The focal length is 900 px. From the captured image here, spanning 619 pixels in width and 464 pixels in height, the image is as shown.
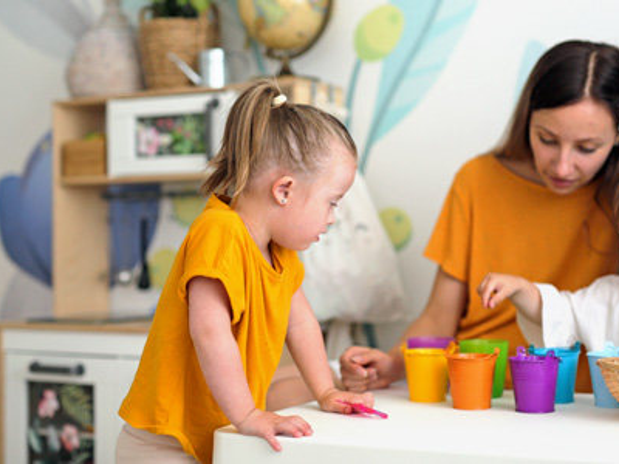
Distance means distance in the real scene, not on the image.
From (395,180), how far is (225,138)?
4.22 ft

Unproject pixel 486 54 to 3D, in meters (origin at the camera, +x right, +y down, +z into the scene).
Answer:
(0.49, -0.49, 2.46)

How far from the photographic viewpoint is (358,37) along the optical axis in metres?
2.65

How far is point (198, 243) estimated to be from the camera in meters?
1.27

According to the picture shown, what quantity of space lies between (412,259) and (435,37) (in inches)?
24.8

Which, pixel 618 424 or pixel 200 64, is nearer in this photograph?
pixel 618 424

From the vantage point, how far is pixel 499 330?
195 centimetres

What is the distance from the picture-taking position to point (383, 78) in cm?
261

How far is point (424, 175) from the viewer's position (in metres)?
2.56

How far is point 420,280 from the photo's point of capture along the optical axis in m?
2.56

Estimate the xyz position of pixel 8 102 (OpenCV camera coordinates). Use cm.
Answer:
(-110, -47, 337)

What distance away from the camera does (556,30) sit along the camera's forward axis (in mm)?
2365

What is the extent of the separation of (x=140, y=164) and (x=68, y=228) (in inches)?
15.6

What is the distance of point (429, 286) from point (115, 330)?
878 millimetres

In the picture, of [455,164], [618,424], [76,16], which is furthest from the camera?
[76,16]

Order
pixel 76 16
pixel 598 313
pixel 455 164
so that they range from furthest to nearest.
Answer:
pixel 76 16, pixel 455 164, pixel 598 313

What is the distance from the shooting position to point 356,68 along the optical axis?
2655 mm

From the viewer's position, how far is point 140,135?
2756 millimetres

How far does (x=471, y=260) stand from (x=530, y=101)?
375mm

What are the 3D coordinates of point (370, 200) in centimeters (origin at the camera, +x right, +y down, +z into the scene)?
(17, -9, 251)

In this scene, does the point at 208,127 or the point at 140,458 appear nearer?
the point at 140,458

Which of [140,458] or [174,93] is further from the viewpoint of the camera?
[174,93]

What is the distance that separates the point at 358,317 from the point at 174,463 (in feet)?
3.62
